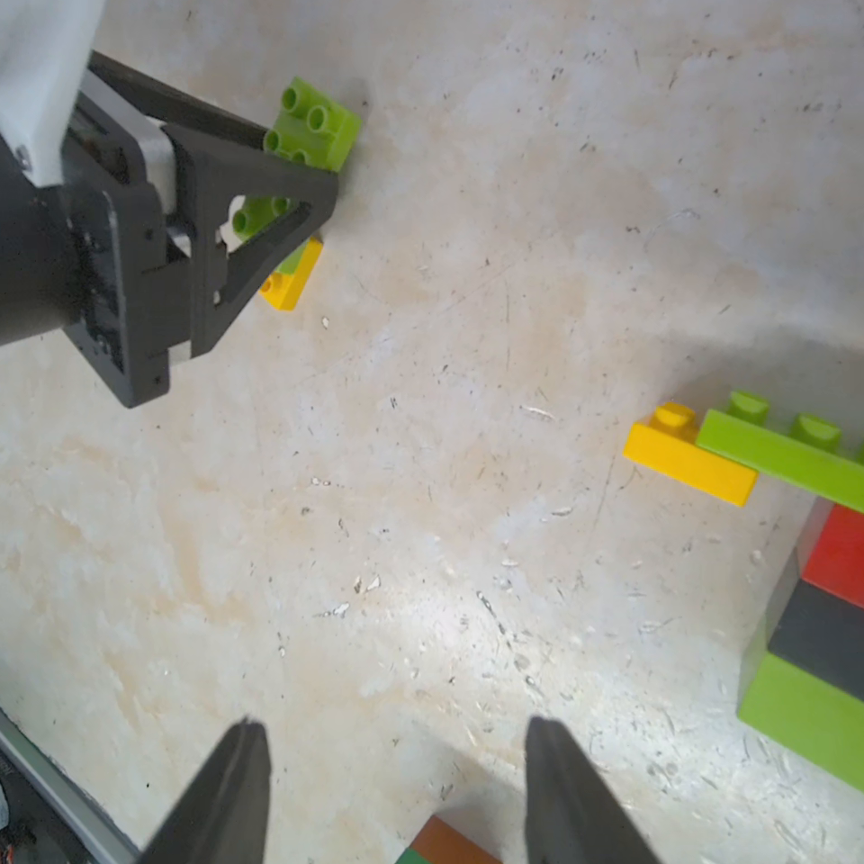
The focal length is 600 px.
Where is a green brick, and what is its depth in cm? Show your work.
Location: (816, 719)
Edge pixels: (794, 751), (837, 688)
Apparent span = √((837 - 794)² + (751 - 688)²) = 76 px
Physical span ≈ 1.8 cm
Distance = focal length × physical span / apparent span = 600 × 1.8 / 76 = 14.2 cm
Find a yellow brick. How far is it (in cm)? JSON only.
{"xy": [660, 437], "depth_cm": 16.4}
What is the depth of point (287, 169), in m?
0.189
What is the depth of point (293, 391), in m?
0.270
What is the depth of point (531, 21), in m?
0.204
